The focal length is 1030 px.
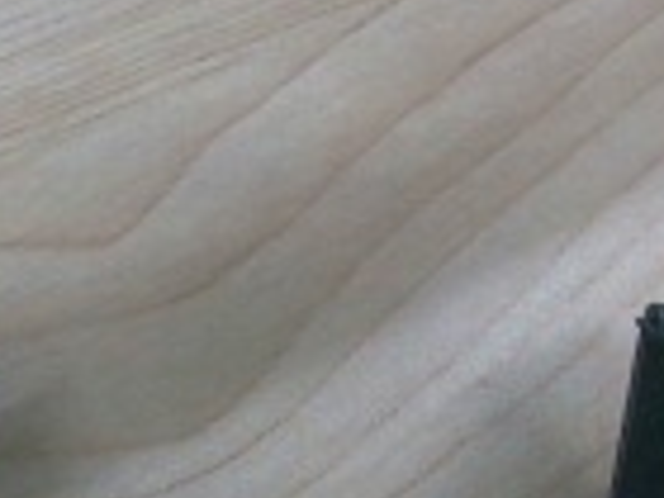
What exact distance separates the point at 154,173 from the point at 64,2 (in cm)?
2.9

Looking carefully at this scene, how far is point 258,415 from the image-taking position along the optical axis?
0.351ft

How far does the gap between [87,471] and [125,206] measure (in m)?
0.032

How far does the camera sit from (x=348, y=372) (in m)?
0.111

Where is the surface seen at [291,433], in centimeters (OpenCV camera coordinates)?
(-0.4, 1.9, 10.6)

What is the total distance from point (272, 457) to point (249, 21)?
0.191ft

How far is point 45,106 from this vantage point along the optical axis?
123 millimetres

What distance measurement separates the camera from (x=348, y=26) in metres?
0.135

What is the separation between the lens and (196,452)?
0.104 m

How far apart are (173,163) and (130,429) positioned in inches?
1.32

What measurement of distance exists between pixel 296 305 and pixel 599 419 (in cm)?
3.4

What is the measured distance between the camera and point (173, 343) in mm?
110

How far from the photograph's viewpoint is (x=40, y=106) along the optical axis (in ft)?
0.404

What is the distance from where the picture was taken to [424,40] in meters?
0.135

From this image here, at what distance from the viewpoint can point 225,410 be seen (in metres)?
0.107

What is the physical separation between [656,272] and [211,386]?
5.2cm

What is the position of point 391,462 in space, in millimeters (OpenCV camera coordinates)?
(6, 22, 106)

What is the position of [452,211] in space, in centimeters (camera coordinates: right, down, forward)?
(1.3, -0.4, 12.3)
